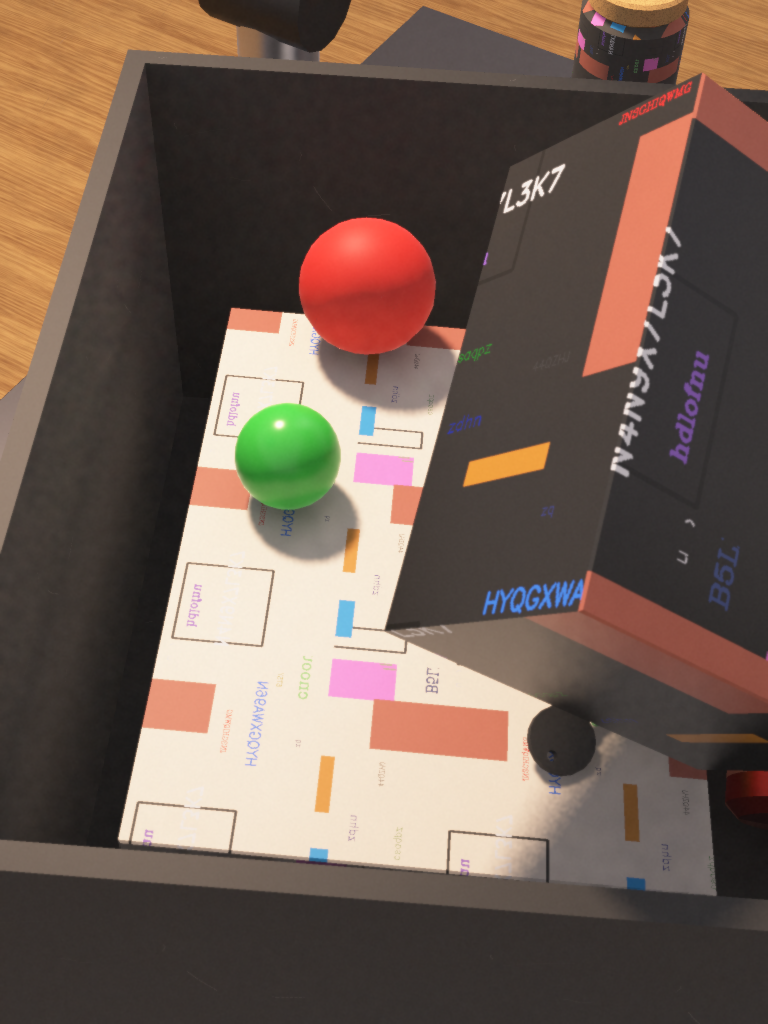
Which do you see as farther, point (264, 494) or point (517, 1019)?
point (264, 494)

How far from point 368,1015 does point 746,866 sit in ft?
0.80

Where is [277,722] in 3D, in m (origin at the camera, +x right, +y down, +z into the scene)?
(-0.039, 0.076, 0.547)

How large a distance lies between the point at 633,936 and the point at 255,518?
0.25m

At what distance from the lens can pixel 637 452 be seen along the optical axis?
0.42 metres

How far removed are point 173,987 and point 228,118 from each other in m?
0.40

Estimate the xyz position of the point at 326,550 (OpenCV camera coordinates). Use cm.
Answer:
(-2.3, 1.5, 60.3)

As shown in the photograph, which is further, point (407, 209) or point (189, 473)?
point (189, 473)

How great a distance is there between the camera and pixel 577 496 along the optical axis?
0.42 metres

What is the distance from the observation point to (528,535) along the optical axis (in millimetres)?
432

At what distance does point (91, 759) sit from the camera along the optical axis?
0.67 m

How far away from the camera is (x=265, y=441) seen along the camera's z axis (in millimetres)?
587

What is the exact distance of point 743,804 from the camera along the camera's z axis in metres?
0.64

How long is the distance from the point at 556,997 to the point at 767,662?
0.419ft

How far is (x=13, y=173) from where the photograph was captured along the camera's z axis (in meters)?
1.92

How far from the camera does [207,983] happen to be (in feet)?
1.59

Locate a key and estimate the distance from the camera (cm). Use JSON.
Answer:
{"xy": [561, 741], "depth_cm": 53.9}

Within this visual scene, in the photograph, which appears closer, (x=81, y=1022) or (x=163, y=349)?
(x=81, y=1022)
